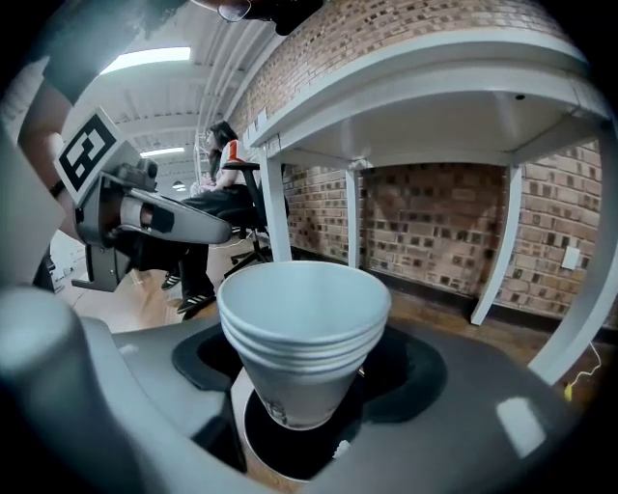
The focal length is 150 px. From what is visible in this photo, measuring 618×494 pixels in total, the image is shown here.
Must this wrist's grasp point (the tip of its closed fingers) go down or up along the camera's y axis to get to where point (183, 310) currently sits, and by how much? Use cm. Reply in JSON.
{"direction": "down", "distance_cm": 33.4}

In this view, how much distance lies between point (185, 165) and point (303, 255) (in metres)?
5.330

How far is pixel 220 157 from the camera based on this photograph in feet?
2.894

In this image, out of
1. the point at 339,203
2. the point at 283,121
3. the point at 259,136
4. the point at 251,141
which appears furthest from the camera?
the point at 339,203

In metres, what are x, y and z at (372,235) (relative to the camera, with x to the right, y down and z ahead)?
(0.356, -0.027, 0.774)

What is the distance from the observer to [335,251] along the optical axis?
1007 millimetres

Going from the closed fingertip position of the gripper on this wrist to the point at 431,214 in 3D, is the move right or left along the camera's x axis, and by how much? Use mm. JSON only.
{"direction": "right", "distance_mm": 547}

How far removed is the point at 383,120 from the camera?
0.185 meters

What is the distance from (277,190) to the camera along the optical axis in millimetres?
427

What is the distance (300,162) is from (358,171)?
40.4cm

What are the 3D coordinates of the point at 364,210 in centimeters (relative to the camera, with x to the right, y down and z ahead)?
(31.2, -16.8, 77.4)

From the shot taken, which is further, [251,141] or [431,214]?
[431,214]

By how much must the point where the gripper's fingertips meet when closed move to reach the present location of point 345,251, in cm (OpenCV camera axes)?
(24.9, 1.7, 83.7)

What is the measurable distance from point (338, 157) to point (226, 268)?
123.2 centimetres

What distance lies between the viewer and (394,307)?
60.8cm

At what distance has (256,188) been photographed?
2.672 ft

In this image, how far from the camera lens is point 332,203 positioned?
3.037 ft

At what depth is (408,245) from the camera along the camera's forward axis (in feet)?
2.073

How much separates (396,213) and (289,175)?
2.995 ft

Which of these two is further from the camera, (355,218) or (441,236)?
(355,218)

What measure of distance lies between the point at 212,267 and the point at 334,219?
46.80 inches

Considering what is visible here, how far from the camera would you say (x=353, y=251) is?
800 mm

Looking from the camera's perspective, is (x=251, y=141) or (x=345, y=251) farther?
(x=345, y=251)

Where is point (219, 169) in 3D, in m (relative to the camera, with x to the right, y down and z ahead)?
(-0.610, -0.490, 0.848)

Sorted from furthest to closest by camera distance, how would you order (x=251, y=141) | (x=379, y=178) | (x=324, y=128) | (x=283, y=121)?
(x=379, y=178), (x=251, y=141), (x=283, y=121), (x=324, y=128)

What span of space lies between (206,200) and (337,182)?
2.577 feet

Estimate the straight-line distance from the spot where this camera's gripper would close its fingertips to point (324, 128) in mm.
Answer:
279
